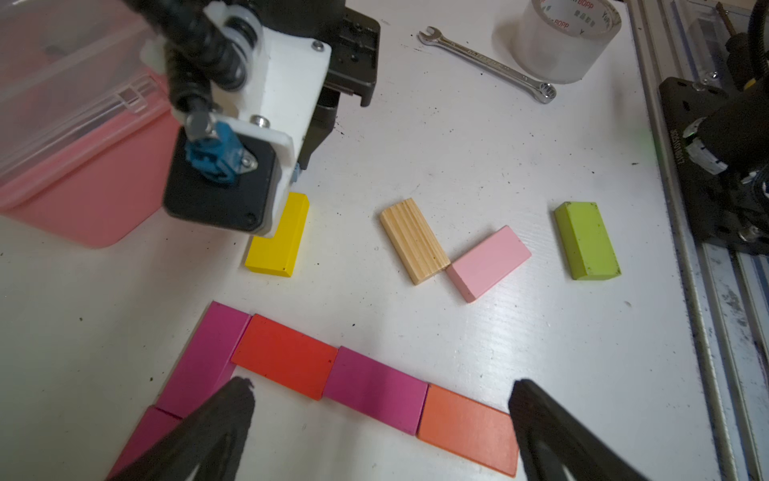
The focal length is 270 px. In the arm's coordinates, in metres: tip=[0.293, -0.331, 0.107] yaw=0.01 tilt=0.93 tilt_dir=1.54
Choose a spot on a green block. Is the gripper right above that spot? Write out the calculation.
Green block: at (587, 239)
Going straight down, the gripper lands at: (377, 386)
Gap right in the picture ≈ 0.166 m
Gap up in the picture ≈ 0.095 m
Picture right, in the arm's axes = (cos(yaw), sin(yaw)) = (cos(0.01), sin(0.01)) = (1.000, 0.010)
Picture up, in the arm's axes = (-sin(yaw), cos(yaw)) = (-0.010, 1.000)
Move = gap right · picture right + gap up · picture up = 0.166 · (1.000, 0.010) + 0.095 · (-0.010, 1.000) = (0.165, 0.097) m
New position = tip + move = (0.293, -0.331) + (0.165, 0.097) = (0.458, -0.234) m
Length of the move = √(0.165² + 0.097²) = 0.191 m
Lined up (within 0.02 m)? 0.191 ≥ 0.02, so no
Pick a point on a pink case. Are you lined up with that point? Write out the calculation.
Pink case: at (83, 187)
Going straight down, the gripper lands at: (377, 386)
Gap right in the picture ≈ -0.177 m
Gap up in the picture ≈ 0.099 m
Picture right, in the arm's axes = (cos(yaw), sin(yaw)) = (cos(0.01), sin(0.01)) = (1.000, 0.010)
Picture up, in the arm's axes = (-sin(yaw), cos(yaw)) = (-0.010, 1.000)
Move = gap right · picture right + gap up · picture up = -0.177 · (1.000, 0.010) + 0.099 · (-0.010, 1.000) = (-0.178, 0.097) m
New position = tip + move = (0.293, -0.331) + (-0.178, 0.097) = (0.115, -0.234) m
Length of the move = √((-0.178)² + 0.097²) = 0.203 m
Lined up (within 0.02 m)? 0.203 ≥ 0.02, so no
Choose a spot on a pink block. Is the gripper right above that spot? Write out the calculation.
Pink block: at (489, 263)
Going straight down, the gripper lands at: (377, 386)
Gap right in the picture ≈ 0.082 m
Gap up in the picture ≈ 0.075 m
Picture right, in the arm's axes = (cos(yaw), sin(yaw)) = (cos(0.01), sin(0.01)) = (1.000, 0.010)
Picture up, in the arm's axes = (-sin(yaw), cos(yaw)) = (-0.010, 1.000)
Move = gap right · picture right + gap up · picture up = 0.082 · (1.000, 0.010) + 0.075 · (-0.010, 1.000) = (0.081, 0.076) m
New position = tip + move = (0.293, -0.331) + (0.081, 0.076) = (0.374, -0.255) m
Length of the move = √(0.081² + 0.076²) = 0.111 m
Lined up (within 0.02 m)? 0.111 ≥ 0.02, so no
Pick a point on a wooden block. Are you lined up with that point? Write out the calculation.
Wooden block: at (413, 239)
Going straight down, the gripper lands at: (377, 386)
Gap right in the picture ≈ 0.027 m
Gap up in the picture ≈ 0.092 m
Picture right, in the arm's axes = (cos(yaw), sin(yaw)) = (cos(0.01), sin(0.01)) = (1.000, 0.010)
Picture up, in the arm's axes = (-sin(yaw), cos(yaw)) = (-0.010, 1.000)
Move = gap right · picture right + gap up · picture up = 0.027 · (1.000, 0.010) + 0.092 · (-0.010, 1.000) = (0.026, 0.092) m
New position = tip + move = (0.293, -0.331) + (0.026, 0.092) = (0.319, -0.239) m
Length of the move = √(0.026² + 0.092²) = 0.096 m
Lined up (within 0.02 m)? 0.096 ≥ 0.02, so no
